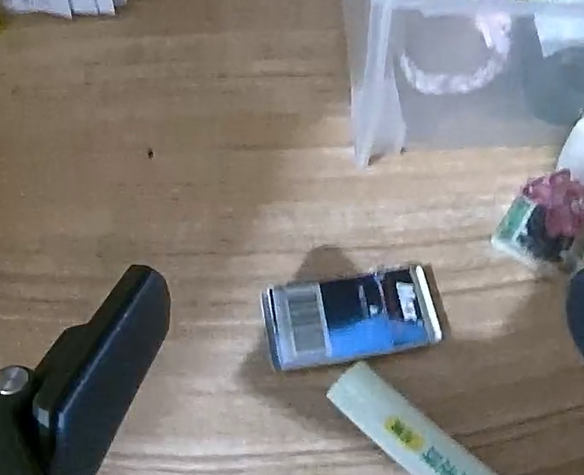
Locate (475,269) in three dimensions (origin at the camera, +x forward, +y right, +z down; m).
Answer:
(0.174, 0.063, 0.012)

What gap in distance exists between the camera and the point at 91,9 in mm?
239

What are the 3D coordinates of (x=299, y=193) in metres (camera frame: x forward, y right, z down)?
(0.192, 0.003, -0.016)

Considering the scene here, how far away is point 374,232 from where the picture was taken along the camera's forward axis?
18.3 centimetres

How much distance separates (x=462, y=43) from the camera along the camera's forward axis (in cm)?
14.2

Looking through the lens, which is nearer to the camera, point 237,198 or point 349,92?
point 237,198

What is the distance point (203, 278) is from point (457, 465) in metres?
0.100

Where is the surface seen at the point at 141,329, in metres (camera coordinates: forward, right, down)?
(0.102, -0.030, 0.019)

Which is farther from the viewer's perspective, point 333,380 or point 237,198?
point 237,198

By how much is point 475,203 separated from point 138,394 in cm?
13.6

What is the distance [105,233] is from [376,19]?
0.400 ft

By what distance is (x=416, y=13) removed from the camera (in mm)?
130

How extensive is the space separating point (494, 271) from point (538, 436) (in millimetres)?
60

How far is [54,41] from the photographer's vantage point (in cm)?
23.8

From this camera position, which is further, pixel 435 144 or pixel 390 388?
pixel 435 144

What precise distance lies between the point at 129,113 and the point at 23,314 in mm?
95

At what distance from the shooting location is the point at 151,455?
0.489ft

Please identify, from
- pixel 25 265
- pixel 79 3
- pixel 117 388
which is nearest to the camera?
pixel 117 388

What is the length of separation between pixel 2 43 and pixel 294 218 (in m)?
0.192

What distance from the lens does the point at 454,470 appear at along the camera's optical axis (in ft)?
0.421

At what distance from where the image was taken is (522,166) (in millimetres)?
193

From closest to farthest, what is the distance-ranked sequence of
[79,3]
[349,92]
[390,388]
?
[390,388], [349,92], [79,3]

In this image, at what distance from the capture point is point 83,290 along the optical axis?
0.176 metres
